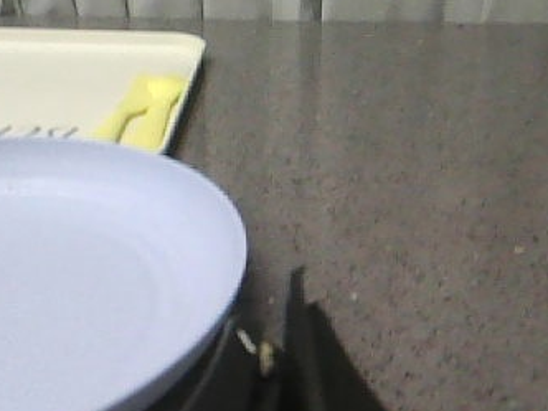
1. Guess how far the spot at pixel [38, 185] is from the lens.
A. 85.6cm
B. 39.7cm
B
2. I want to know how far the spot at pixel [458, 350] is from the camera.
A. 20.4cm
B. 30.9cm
B
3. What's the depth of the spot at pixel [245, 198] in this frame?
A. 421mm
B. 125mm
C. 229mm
A
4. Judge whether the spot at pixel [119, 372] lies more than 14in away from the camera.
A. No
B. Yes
A
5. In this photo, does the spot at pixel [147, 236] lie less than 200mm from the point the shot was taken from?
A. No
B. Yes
A
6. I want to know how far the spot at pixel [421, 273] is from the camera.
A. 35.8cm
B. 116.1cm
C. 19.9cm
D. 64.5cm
A
